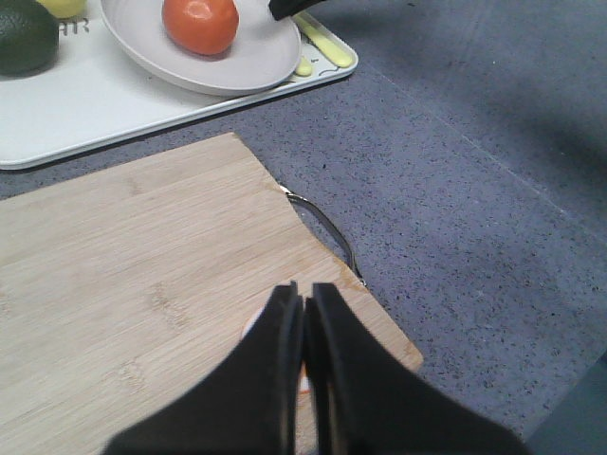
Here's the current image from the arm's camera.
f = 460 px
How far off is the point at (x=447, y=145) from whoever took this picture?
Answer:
0.454 metres.
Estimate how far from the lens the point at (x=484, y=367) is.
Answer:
0.302 metres.
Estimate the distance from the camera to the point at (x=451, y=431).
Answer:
0.062 metres.
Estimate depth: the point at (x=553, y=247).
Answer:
0.381 metres.
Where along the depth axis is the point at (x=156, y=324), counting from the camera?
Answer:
0.274 metres.
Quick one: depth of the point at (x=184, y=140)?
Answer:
0.406 metres.
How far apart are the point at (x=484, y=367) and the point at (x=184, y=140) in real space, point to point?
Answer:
0.292 metres.
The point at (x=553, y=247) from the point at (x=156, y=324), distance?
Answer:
0.311 metres.
